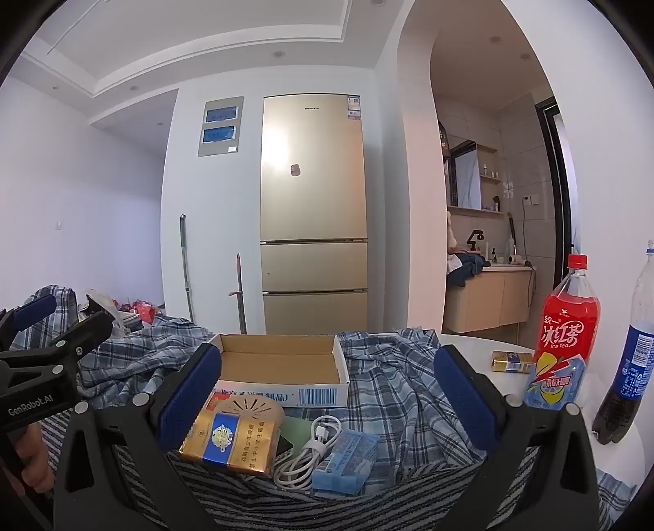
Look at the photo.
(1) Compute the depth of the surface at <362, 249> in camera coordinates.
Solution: I'd say 122.3 centimetres.
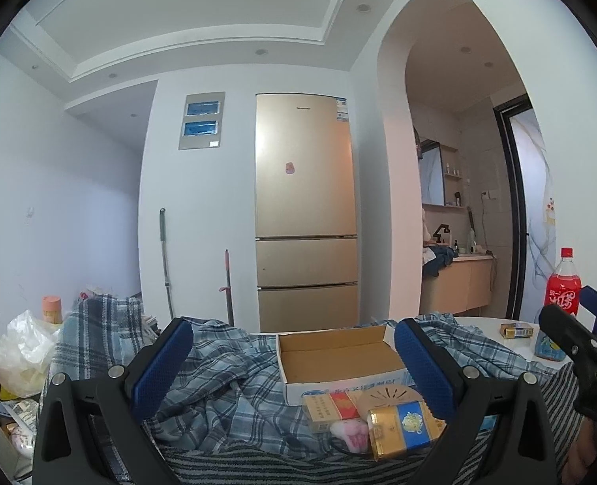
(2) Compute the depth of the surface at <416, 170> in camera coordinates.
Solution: I'd say 139.0 centimetres.
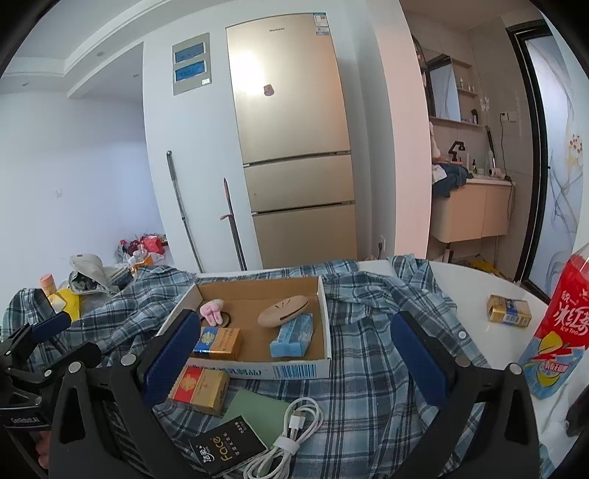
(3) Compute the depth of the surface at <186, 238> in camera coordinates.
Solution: I'd say 174.5 centimetres.
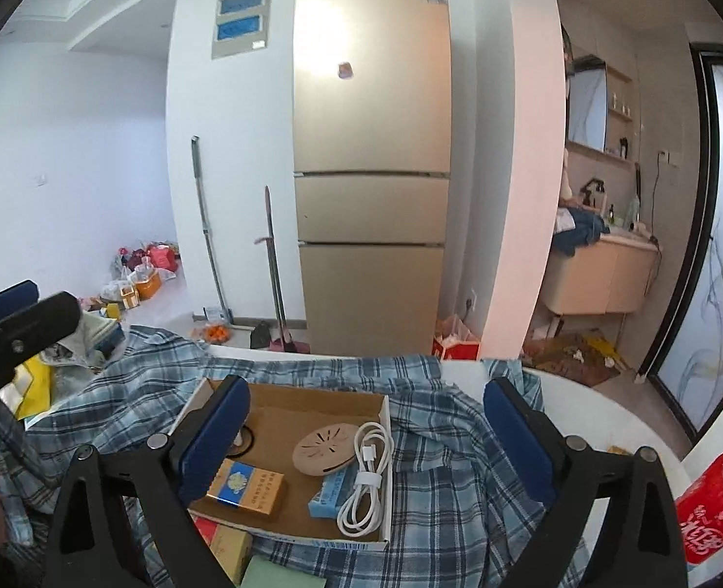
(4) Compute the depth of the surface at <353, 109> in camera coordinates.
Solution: I'd say 83.0 centimetres.
